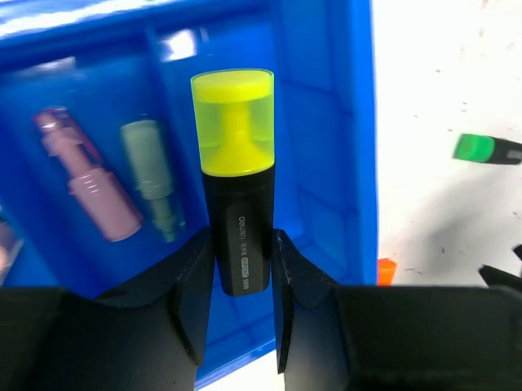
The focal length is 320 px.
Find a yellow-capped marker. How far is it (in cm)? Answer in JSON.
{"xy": [232, 98], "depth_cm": 9.9}
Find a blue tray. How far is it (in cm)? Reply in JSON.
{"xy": [117, 61], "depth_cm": 17.6}
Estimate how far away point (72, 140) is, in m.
0.174
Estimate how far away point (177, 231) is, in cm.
22.4
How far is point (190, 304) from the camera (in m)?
0.085
